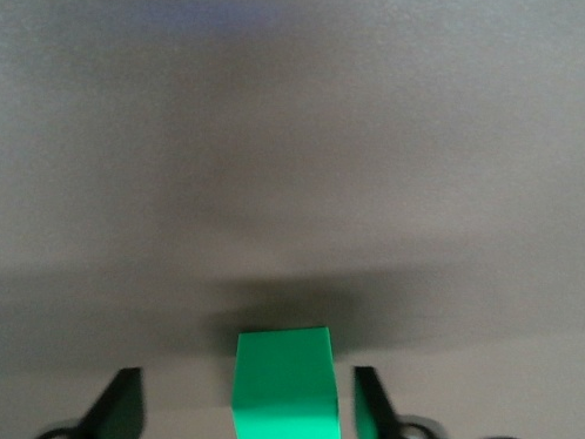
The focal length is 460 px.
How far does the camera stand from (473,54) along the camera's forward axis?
0.13 metres

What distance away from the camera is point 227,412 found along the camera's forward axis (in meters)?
0.19

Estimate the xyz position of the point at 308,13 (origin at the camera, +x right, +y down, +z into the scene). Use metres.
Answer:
(0.004, -0.058, 0.126)

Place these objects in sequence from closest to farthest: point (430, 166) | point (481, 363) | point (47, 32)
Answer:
point (47, 32) → point (430, 166) → point (481, 363)

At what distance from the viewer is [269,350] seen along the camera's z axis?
0.535 feet

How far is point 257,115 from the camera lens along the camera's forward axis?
138 mm

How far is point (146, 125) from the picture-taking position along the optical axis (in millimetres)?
139

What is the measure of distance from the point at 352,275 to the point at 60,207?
0.341 feet

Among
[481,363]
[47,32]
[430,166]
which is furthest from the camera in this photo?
[481,363]

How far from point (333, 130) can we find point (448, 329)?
9.1 centimetres

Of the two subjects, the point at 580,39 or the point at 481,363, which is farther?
the point at 481,363

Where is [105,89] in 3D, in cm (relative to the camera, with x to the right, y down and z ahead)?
(-5.6, -3.9, 13.4)

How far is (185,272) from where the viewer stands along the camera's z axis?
0.16 m

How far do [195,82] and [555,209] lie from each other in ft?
0.41

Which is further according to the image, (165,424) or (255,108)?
(165,424)

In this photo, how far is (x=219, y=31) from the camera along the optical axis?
0.418 feet

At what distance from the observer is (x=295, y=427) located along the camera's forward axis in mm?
143

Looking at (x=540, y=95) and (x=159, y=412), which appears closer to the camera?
(x=540, y=95)

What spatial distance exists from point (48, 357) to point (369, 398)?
13.0cm

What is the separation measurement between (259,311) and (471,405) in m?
0.10

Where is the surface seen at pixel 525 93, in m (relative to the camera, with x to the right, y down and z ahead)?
(0.070, -0.038, 0.137)

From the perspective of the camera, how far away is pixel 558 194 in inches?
5.99
